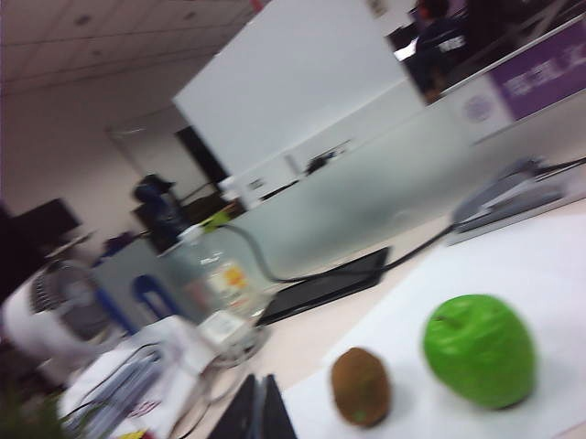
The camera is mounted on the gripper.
- shift to point the gripper at the kiwi at pixel 361,386: 5.9cm right, 22.9cm down.
- jaw tips to the kiwi at pixel 361,386 forward along the tool axis: 16.9cm.
